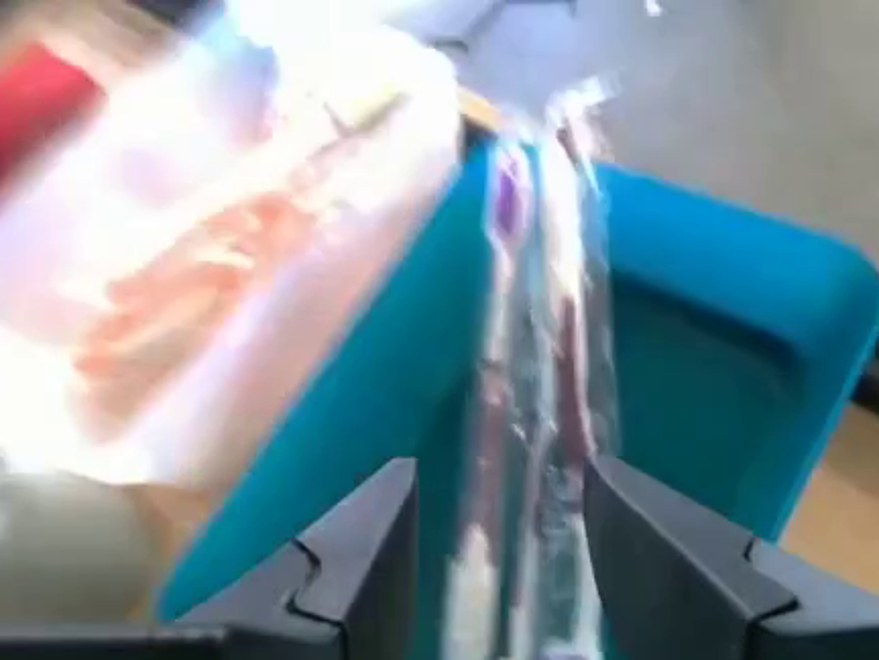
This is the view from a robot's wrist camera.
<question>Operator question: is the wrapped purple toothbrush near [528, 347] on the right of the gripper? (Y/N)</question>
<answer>Y.</answer>
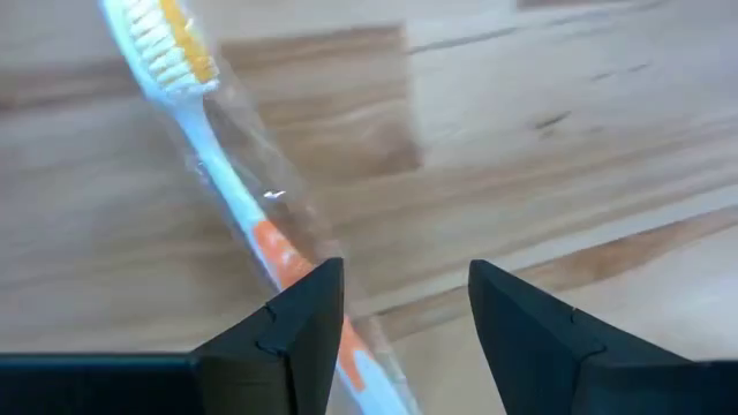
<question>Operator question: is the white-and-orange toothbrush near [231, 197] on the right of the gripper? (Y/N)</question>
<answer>N.</answer>
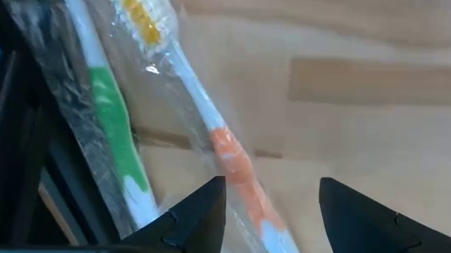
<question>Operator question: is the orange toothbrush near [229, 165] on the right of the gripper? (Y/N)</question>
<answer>N.</answer>
